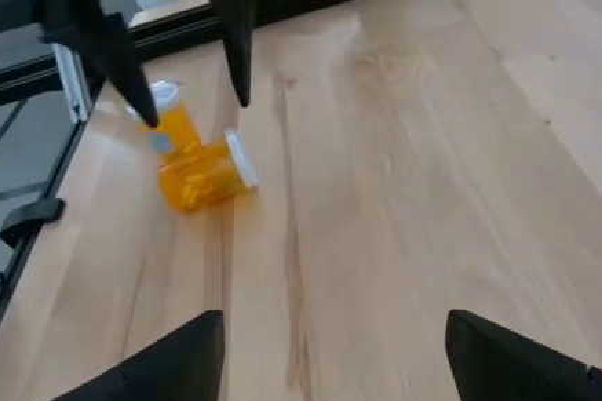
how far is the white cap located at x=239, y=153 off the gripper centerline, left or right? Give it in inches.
Looks like 2.0 in left.
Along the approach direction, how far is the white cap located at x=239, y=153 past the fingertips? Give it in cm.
Still 24.4 cm.
